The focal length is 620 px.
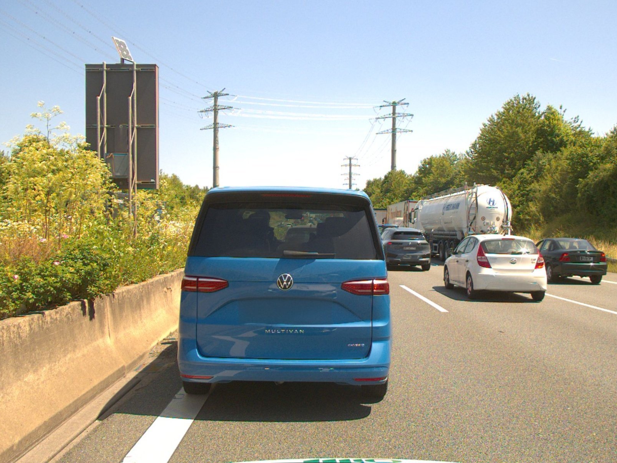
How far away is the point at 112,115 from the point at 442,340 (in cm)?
667

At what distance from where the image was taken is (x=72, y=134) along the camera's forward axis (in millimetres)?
6452

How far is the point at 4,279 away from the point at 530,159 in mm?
68042

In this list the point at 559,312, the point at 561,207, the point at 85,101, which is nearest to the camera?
the point at 85,101

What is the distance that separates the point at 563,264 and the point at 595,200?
2611 cm

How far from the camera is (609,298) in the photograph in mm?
15045

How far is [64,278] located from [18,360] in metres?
0.90

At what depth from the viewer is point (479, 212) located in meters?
29.7

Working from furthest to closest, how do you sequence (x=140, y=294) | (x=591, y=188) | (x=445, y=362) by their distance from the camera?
(x=591, y=188) → (x=140, y=294) → (x=445, y=362)

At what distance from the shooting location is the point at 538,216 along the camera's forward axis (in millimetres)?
53036

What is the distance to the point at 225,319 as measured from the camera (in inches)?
197

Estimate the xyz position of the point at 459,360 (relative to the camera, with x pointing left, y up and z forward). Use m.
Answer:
(-1.79, -1.46, 7.37)

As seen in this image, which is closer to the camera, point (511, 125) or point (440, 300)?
point (440, 300)

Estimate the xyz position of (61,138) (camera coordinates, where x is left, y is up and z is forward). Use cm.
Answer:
(251, 90, 638)

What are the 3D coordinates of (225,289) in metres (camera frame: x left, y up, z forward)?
(0.67, -0.45, 5.03)

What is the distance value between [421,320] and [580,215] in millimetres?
43422

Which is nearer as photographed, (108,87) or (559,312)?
(108,87)

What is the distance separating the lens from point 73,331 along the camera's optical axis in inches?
225

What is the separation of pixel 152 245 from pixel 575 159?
4529cm

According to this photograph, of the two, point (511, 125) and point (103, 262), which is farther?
point (511, 125)

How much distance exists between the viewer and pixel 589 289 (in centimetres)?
1740

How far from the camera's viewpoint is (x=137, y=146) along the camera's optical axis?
10893mm

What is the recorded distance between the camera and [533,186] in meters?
57.0
